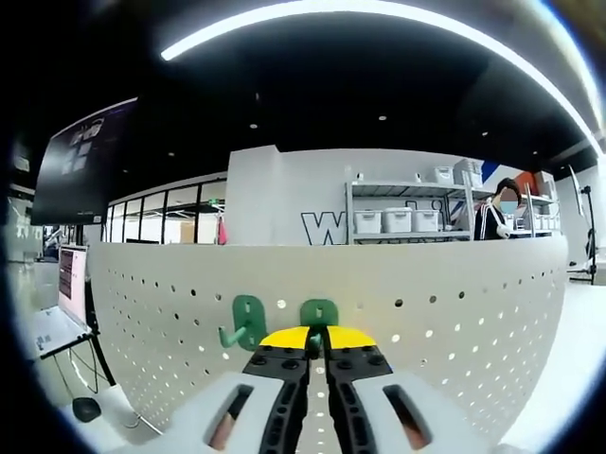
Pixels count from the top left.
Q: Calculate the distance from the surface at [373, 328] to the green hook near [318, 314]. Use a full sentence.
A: Between the surface at [373, 328] and the green hook near [318, 314], the distance is 0.04 m.
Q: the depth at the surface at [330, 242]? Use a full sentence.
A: The picture puts the surface at [330, 242] at a depth of 2.59 m.
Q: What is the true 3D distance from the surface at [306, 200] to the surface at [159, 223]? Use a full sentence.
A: As the crow flies, the surface at [306, 200] to the surface at [159, 223] is 3.41 m.
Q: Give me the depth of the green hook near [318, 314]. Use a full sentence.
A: The distance between the lens and the green hook near [318, 314] is 0.12 m.
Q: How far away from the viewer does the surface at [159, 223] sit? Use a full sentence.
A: Seen from the camera, the surface at [159, 223] lies at a depth of 3.46 m.
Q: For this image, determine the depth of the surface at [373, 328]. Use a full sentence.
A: The picture puts the surface at [373, 328] at a depth of 0.11 m.
